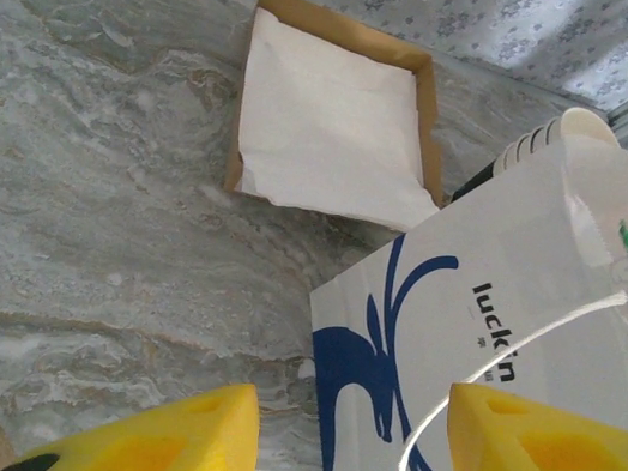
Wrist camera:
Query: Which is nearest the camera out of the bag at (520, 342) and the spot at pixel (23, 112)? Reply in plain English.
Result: The bag at (520, 342) is nearer.
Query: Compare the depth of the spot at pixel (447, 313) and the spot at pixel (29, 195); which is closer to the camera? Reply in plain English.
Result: The spot at pixel (447, 313), I think.
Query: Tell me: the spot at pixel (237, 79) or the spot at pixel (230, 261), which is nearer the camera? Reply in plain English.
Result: It's the spot at pixel (230, 261).
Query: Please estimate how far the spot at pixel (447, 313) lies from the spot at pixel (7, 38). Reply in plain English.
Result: Roughly 0.425 m in a straight line.
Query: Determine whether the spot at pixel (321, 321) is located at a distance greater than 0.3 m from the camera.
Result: yep
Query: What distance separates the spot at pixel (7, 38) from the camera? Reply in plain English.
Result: It's roughly 0.415 m from the lens.
